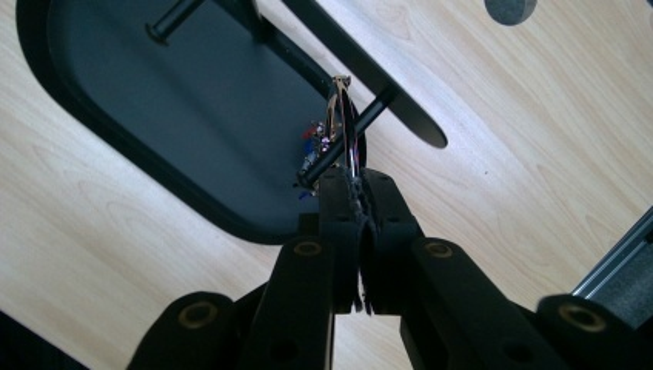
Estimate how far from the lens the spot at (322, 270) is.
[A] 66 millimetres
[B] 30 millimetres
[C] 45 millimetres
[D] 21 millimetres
[A] 66 millimetres
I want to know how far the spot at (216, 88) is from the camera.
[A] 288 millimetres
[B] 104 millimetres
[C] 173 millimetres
[A] 288 millimetres
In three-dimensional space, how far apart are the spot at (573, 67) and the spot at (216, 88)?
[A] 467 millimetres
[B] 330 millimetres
[B] 330 millimetres
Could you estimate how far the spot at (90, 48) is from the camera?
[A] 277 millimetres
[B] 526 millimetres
[A] 277 millimetres
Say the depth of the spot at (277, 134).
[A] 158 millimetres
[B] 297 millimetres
[B] 297 millimetres
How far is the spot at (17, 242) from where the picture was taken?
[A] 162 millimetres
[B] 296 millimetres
[B] 296 millimetres
